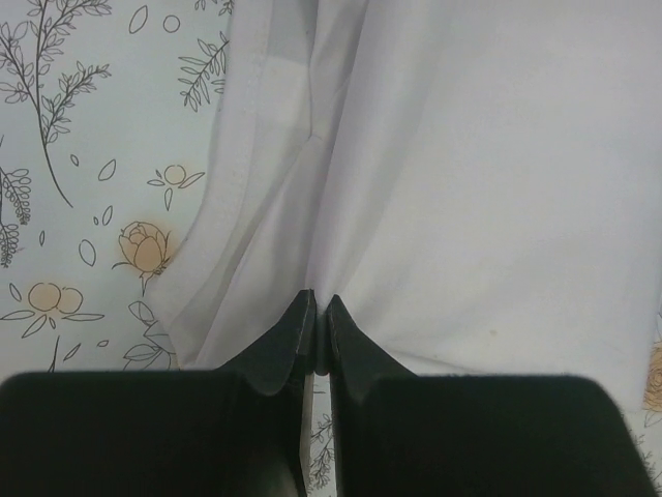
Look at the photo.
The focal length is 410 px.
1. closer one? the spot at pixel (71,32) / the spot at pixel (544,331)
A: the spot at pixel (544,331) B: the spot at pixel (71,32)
B
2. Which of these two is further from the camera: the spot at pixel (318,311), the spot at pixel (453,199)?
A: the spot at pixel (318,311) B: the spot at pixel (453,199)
B
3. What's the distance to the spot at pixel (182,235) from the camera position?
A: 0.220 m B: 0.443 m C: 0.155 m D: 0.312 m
C
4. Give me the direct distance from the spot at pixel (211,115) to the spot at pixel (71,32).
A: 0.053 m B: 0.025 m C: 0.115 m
A
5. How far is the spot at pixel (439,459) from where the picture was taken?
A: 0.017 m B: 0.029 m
B
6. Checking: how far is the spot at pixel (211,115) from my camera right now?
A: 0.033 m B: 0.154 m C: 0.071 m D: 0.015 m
B
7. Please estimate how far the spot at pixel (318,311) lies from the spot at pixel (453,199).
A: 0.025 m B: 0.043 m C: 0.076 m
C
